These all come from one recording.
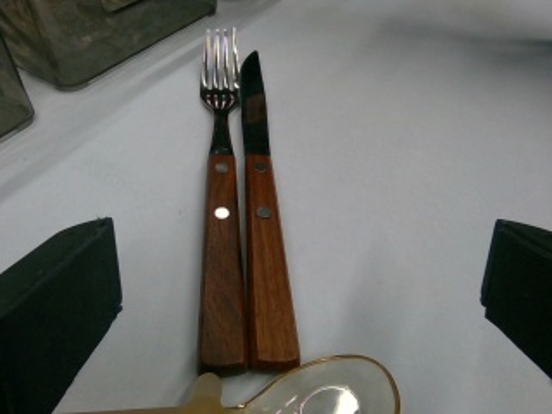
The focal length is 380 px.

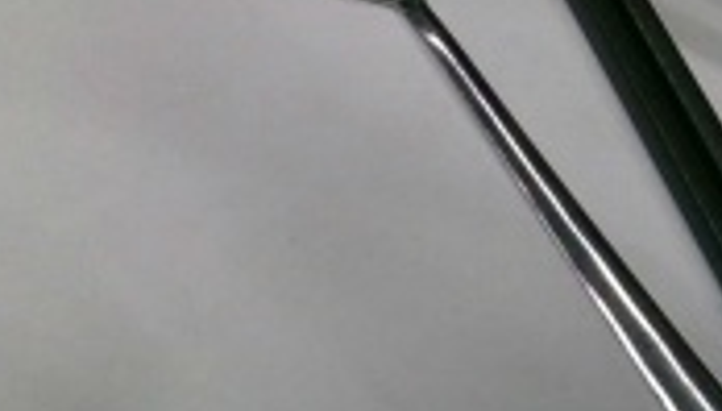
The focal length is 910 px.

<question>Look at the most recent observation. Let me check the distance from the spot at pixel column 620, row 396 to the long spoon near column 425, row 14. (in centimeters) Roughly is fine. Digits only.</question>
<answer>8</answer>
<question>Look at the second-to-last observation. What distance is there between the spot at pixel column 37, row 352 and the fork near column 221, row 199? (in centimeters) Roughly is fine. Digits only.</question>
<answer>10</answer>
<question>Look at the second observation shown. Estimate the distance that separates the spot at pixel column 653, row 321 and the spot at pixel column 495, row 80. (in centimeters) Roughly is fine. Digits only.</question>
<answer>5</answer>
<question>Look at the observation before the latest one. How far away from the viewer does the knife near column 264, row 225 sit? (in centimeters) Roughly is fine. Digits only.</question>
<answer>15</answer>
